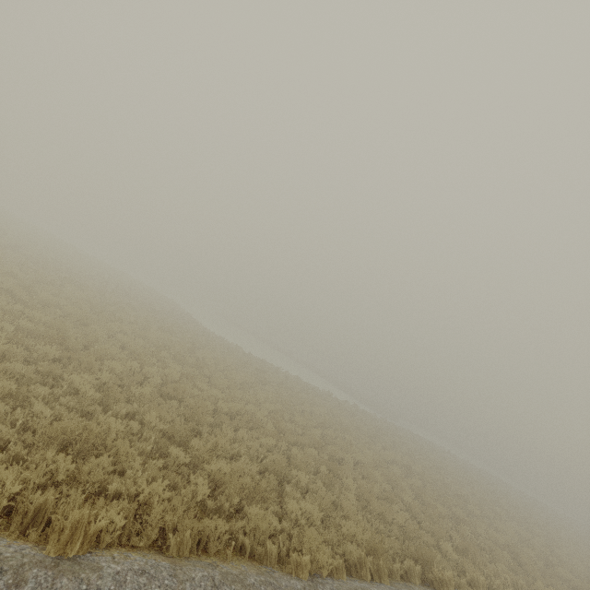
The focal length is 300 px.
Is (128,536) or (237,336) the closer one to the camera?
(128,536)

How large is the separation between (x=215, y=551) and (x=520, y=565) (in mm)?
14769

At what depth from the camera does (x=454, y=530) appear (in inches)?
453

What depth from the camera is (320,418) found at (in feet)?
59.1

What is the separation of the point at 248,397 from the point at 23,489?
34.5 feet

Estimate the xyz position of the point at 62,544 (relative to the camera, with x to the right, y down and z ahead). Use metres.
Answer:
(-2.81, 3.01, 3.56)

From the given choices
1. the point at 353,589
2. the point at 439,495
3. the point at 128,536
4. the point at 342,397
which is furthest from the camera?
the point at 342,397

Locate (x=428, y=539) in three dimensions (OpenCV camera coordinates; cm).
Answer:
(430, 791, 953)

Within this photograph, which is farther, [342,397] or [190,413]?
[342,397]

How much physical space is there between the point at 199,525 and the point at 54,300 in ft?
41.0

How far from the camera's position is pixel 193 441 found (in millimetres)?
7445

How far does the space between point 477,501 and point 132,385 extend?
22.3m

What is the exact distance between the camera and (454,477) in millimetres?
24125

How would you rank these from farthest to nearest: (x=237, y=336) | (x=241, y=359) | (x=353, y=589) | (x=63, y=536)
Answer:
1. (x=237, y=336)
2. (x=241, y=359)
3. (x=353, y=589)
4. (x=63, y=536)

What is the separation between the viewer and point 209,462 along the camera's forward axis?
7.17m

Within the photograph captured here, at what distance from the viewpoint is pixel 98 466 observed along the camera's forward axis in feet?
18.4

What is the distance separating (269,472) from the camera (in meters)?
8.55

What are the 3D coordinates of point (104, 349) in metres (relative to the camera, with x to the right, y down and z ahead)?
(-6.49, 1.87, 10.05)

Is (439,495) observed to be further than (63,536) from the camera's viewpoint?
Yes

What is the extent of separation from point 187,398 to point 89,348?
403 cm
